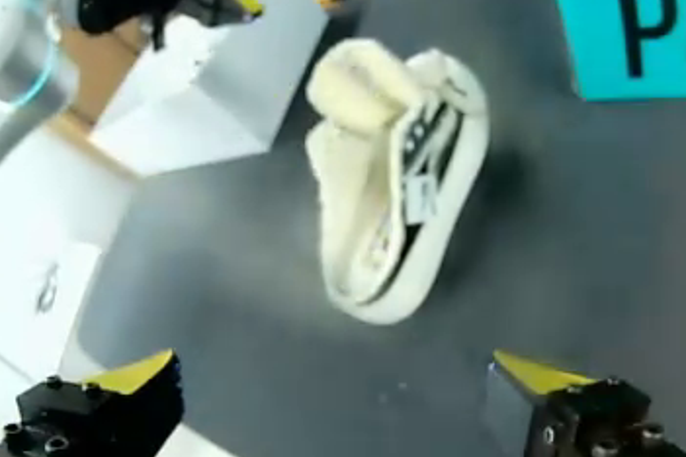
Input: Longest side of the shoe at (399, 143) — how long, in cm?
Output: about 18.5 centimeters
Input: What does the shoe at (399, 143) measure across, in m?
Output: about 0.120 meters
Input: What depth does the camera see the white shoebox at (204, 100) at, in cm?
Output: about 47.3 centimeters
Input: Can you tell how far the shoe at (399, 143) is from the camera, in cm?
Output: about 27.9 centimeters
